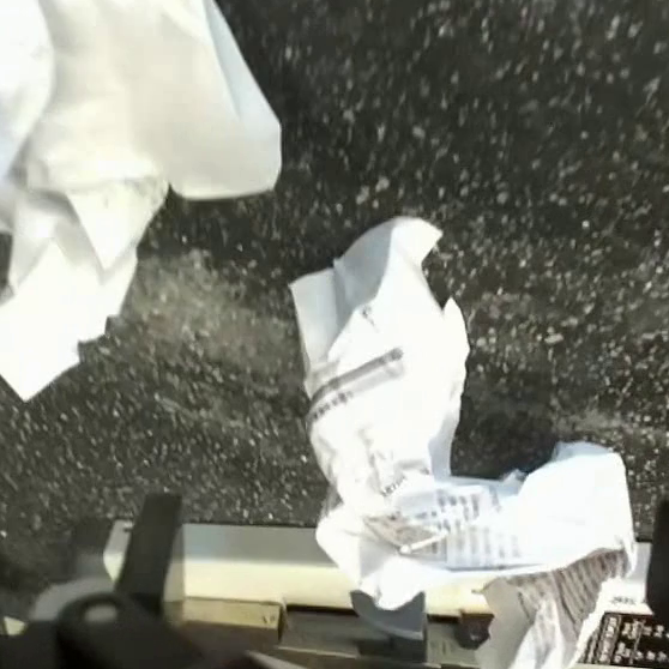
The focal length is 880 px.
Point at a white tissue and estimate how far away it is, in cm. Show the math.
Position in the image: (422, 528)
Opposite edges: (295, 282), (582, 643)
Apparent span = sqrt((582 - 295)^2 + (643 - 282)^2) = 461 px
Physical span: about 14.0 cm
Distance from the camera = focal length * physical span / apparent span = 880 * 14.0 / 461 = 26.7 cm
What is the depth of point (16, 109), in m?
0.19
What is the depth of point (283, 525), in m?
0.37
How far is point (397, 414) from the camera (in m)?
0.25
